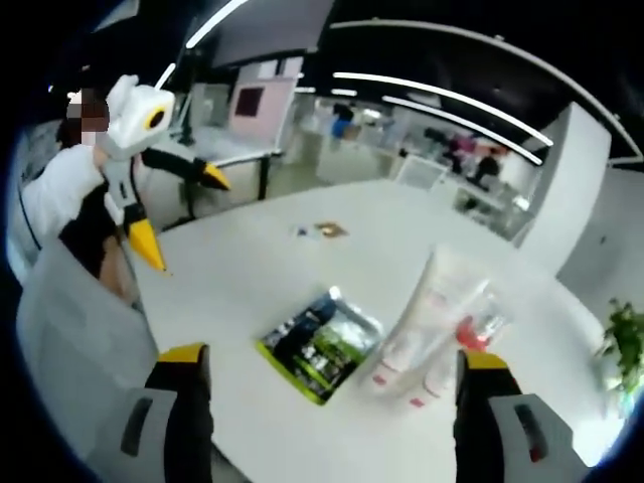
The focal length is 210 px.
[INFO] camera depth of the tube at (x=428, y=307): 0.6 feet
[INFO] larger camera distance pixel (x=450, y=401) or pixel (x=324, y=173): Pixel (x=324, y=173)
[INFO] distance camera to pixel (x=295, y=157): 11.0 feet
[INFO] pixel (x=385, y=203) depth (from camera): 2.6 feet
